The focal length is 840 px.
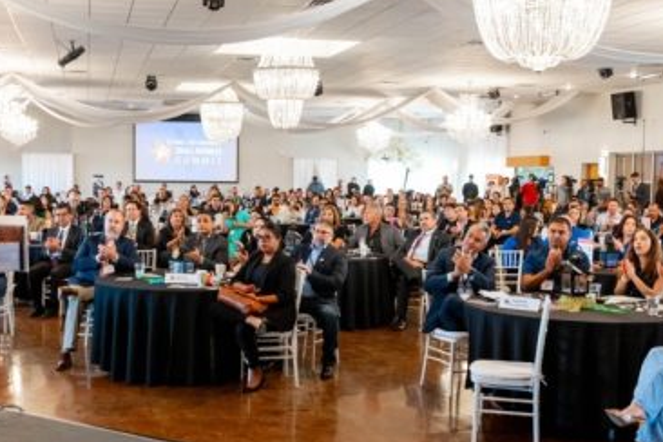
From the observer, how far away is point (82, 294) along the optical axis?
668cm

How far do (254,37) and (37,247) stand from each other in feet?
15.6

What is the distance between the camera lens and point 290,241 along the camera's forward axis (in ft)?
31.7

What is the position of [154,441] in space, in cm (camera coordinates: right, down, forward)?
(-88, 110, 410)

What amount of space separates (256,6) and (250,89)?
4.74 meters

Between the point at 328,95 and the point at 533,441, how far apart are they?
14.7 meters

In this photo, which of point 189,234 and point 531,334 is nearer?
point 531,334

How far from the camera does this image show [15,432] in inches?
162

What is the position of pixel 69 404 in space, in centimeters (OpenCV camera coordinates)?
(-169, 119, 528)

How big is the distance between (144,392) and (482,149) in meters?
20.9

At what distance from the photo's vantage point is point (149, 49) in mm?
12624

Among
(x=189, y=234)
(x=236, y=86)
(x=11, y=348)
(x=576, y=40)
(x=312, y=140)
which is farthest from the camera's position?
(x=312, y=140)

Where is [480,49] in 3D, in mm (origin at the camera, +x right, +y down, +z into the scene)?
(2196, -2530, 12636)

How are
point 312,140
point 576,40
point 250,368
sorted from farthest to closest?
point 312,140, point 250,368, point 576,40

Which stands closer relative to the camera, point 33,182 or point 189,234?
point 189,234

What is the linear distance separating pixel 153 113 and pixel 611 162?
1085 centimetres

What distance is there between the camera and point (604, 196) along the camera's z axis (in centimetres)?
1676

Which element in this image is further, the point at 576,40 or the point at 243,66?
the point at 243,66

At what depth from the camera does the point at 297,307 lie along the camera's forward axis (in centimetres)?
631

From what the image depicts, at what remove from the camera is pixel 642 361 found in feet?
16.2

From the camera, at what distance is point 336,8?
6026 millimetres

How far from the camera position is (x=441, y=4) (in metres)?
6.79

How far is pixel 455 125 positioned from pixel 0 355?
404 inches
